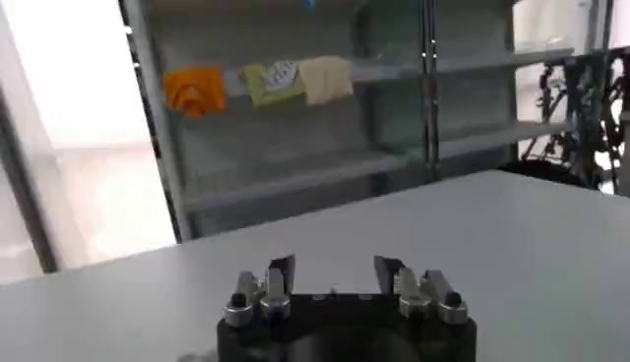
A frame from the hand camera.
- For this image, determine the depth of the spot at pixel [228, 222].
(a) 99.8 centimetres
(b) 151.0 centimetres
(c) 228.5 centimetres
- (b)
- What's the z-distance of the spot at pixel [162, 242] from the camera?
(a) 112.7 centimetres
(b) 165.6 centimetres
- (b)
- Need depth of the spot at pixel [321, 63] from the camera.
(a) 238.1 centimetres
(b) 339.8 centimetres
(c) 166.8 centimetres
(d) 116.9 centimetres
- (d)
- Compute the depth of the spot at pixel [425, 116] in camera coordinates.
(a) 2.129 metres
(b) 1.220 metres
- (b)
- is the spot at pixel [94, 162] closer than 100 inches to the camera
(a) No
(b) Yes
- (b)
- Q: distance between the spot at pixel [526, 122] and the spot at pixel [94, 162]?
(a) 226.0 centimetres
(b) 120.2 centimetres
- (a)
